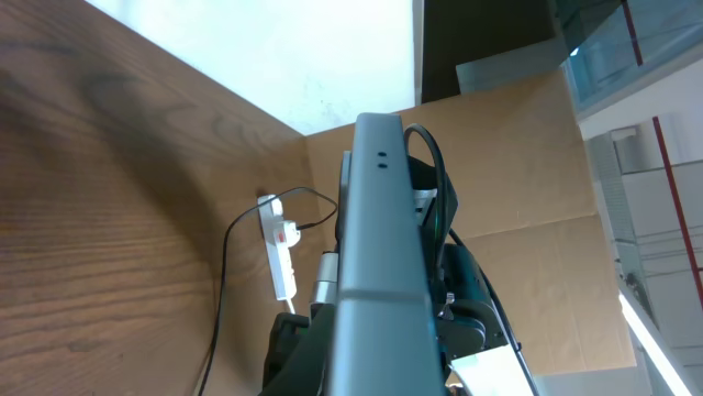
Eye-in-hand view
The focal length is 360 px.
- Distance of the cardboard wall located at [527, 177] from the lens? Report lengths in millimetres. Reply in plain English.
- In this image, the depth of the cardboard wall located at [527, 177] is roughly 964 millimetres.
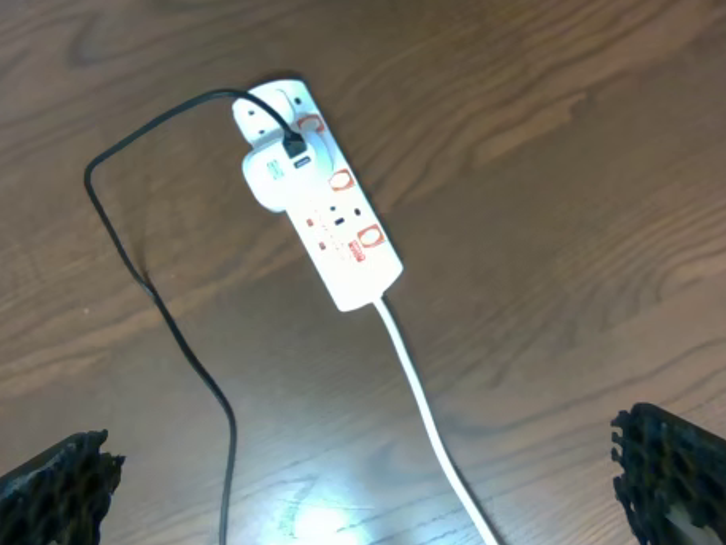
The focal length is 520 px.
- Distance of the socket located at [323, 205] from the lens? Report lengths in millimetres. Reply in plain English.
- In this image, the depth of the socket located at [323, 205] is roughly 434 millimetres.
